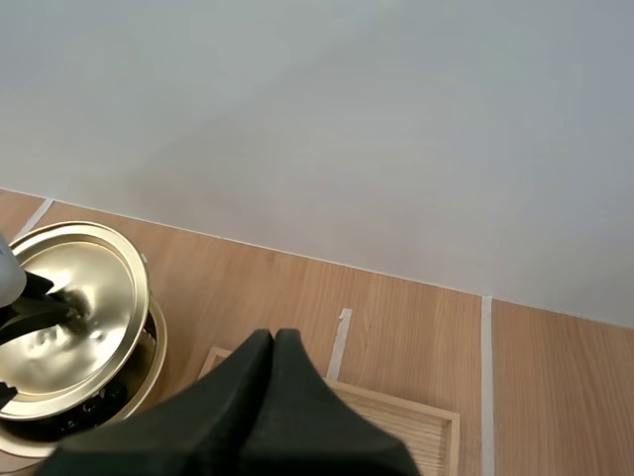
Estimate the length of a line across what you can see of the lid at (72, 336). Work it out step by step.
Real span ≈ 16.5 cm
Edges: (65, 409), (85, 222)
Apparent span = sqrt((85 - 65)^2 + (409 - 222)^2) = 188 px
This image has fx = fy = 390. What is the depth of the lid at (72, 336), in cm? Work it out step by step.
Distance = focal length * real span / apparent span = 390 * 16.5 / 188 = 34.2 cm
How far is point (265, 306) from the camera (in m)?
0.460
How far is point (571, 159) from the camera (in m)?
0.294
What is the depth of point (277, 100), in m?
0.316
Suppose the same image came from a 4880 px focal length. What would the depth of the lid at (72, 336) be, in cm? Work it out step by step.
Distance = focal length * real span / apparent span = 4880 * 16.5 / 188 = 428.3 cm
